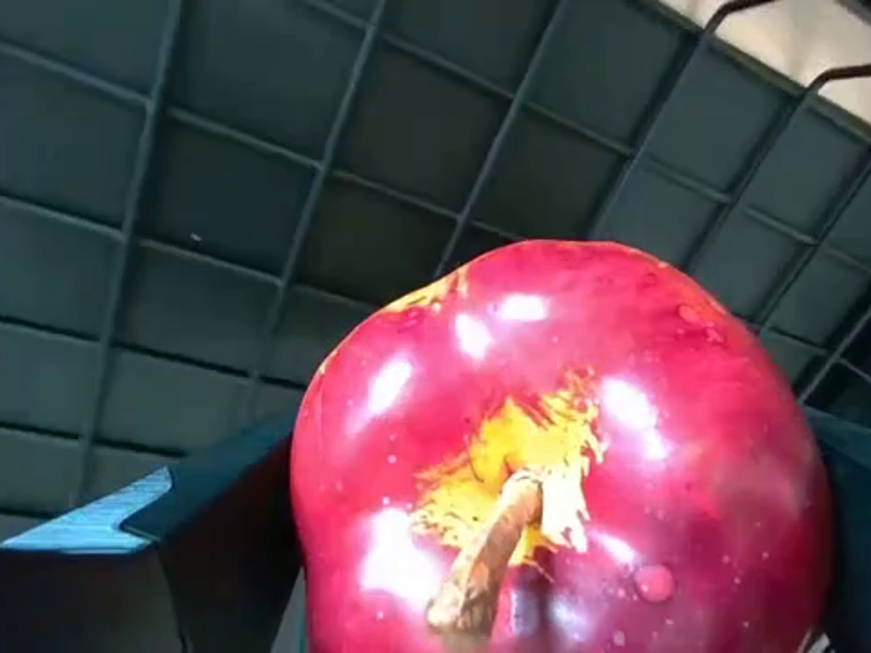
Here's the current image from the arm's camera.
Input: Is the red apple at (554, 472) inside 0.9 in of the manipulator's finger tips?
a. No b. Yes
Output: a. No
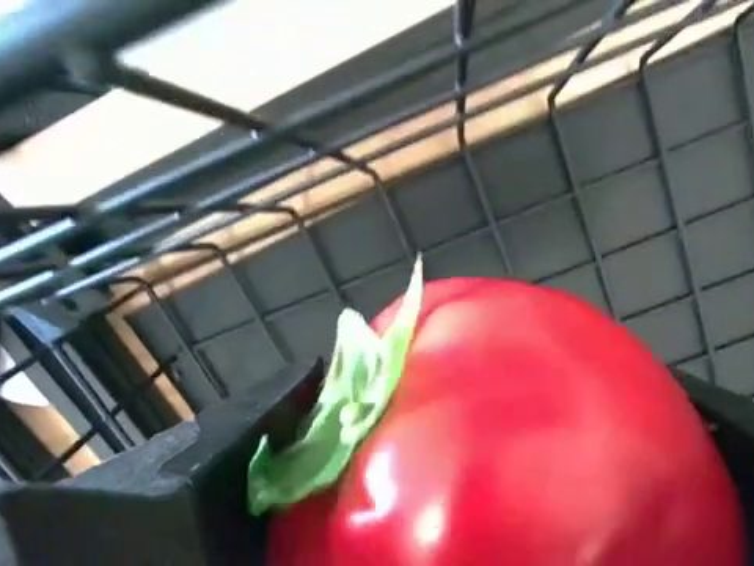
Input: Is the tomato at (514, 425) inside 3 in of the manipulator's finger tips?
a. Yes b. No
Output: a. Yes
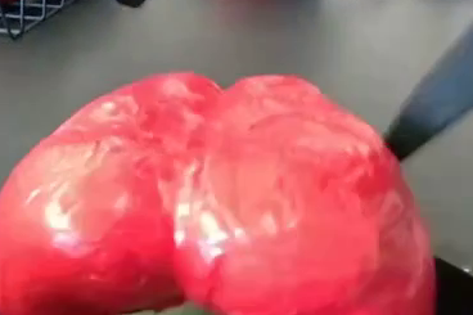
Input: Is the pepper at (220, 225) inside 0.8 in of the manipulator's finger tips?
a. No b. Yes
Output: a. No
